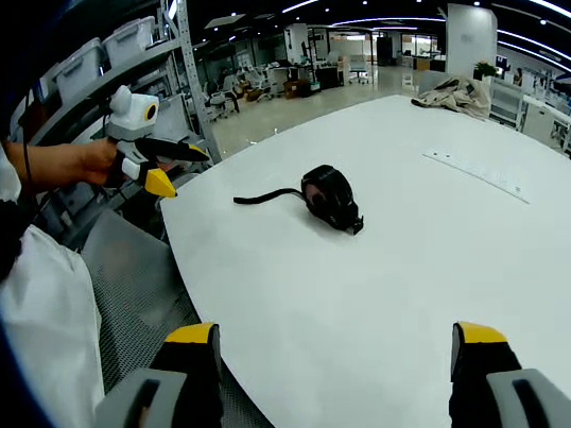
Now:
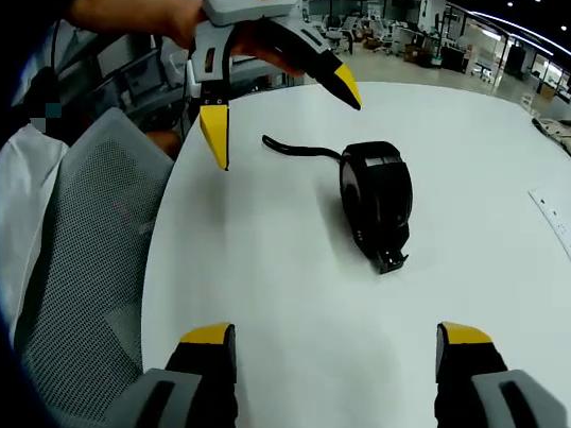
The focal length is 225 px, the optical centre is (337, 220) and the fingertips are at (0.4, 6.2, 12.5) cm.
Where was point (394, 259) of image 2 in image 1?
[356, 223]
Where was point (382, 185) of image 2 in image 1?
[333, 185]
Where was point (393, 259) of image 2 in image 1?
[356, 223]
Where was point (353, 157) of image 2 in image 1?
[311, 179]
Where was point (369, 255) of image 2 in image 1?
[343, 228]
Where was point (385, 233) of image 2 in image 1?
[344, 212]
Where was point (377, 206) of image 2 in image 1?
[336, 198]
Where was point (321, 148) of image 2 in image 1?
[278, 190]
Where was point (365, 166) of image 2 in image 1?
[320, 180]
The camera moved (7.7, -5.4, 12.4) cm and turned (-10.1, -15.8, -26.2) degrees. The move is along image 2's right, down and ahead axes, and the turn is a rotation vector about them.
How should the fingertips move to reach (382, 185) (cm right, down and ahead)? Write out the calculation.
Same point in image 1: (333, 185)
Lens distortion: small
Without the rotation = (333, 185) rotated by (10.1, 15.8, 26.2) degrees = (423, 158)
Parallax in x = 423 − 382 = 41 px
Pixels from centre = 423 − 337 = 86 px
Depth = (focal length × move right − pixels from centre × move ahead) / parallax = (225 × 7.7 − 86 × 12.4) / 41 = (1732.5 − 1066.4) / 41 = 666.1 / 41 = 16.2 cm
Right of the camera = (x − centre x) × depth / focal length = (382 − 337) × 16.2 / 225 = 3.2 cm
Down from the camera = (y − centre y) × depth / focal length = (185 − 220) × 16.2 / 225 = -2.5 cm
From the fingertips = (right, down, depth) − fingertips = (3.2, -2.5, 16.2) − (0.4, 6.2, 12.5) = (2.8, -8.7, 3.7) cm
Between the fingers? no
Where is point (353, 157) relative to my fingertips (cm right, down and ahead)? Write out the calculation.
Same point in image 1: (311, 179)
Lens distortion: small
Without the rotation = (311, 179) rotated by (10.1, 15.8, 26.2) degrees = (404, 143)
Parallax in x = 404 − 353 = 51 px
Pixels from centre = 404 − 337 = 67 px
Depth = (focal length × move right − pixels from centre × move ahead) / parallax = (225 × 7.7 − 67 × 12.4) / 51 = (1732.5 − 830.8) / 51 = 901.7 / 51 = 17.7 cm
Right of the camera ≈ 1.3 cm
Down from the camera ≈ -5.1 cm
From the fingertips = (right, down, depth) − fingertips = (1.3, -5.1, 17.7) − (0.4, 6.2, 12.5) = (0.9, -11.3, 5.2) cm
Between the fingers? no
